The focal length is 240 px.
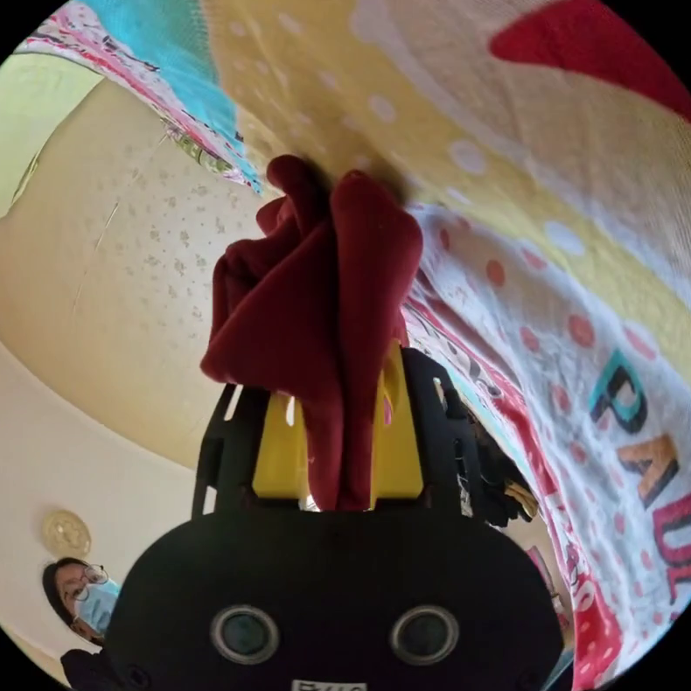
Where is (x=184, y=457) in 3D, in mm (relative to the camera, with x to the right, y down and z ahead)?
(-1596, 1113, 1973)

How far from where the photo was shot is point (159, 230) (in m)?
0.96

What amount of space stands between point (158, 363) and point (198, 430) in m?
0.74

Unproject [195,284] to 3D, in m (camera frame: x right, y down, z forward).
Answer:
(-0.837, -0.343, 1.190)

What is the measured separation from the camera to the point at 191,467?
2062 millimetres

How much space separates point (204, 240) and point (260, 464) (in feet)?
4.47

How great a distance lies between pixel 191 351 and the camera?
55.94 inches

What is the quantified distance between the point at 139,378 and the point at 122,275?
2.597ft

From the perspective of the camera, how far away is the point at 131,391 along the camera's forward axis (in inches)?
56.23

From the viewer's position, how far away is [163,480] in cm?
172.0

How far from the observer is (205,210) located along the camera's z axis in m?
0.99

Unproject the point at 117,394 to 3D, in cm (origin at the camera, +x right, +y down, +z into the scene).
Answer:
(-179.9, 38.7, 139.6)

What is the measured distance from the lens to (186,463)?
6.676 ft

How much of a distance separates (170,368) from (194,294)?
0.62 metres

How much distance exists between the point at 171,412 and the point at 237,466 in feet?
7.08

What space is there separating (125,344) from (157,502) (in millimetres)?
1469

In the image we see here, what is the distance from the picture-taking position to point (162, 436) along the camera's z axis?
1746 millimetres

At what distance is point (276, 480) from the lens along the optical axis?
61mm
